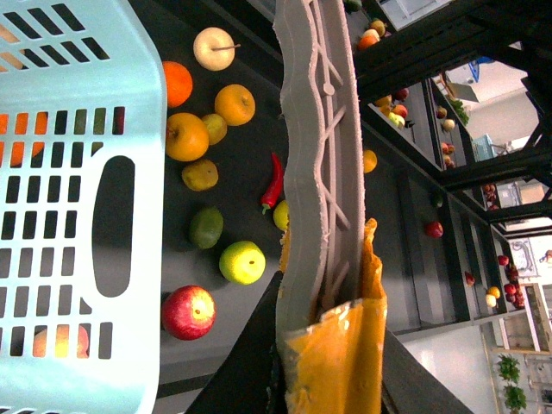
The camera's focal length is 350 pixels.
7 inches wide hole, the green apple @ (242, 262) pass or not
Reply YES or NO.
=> YES
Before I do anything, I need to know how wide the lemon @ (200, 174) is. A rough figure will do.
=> 2 inches
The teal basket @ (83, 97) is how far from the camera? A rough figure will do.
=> 11 inches
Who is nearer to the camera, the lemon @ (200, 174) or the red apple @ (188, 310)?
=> the red apple
